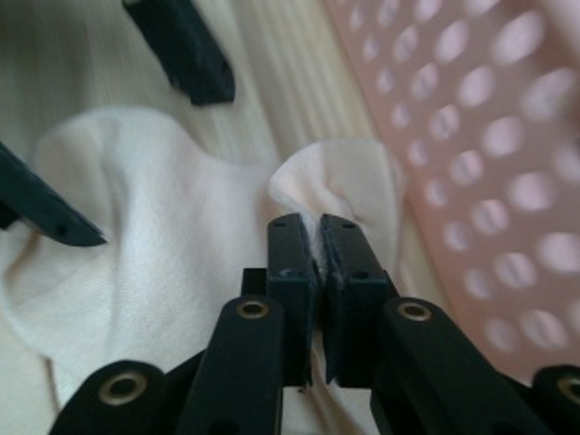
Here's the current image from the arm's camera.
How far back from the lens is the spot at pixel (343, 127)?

15.6 cm, roughly.

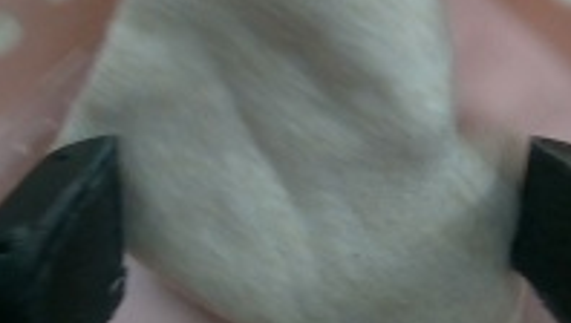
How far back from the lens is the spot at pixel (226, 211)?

8.6 cm, roughly.

